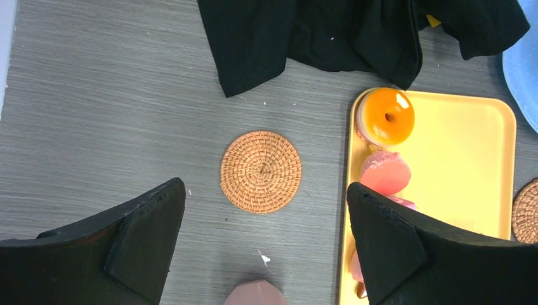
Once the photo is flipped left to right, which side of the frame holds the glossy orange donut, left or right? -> Left.
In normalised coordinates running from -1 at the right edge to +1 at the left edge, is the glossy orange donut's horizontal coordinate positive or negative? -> Negative.
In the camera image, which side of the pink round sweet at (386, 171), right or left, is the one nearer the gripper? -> Left.
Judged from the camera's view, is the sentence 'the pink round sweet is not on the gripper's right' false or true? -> False.
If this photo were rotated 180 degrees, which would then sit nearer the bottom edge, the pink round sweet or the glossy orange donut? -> The glossy orange donut.
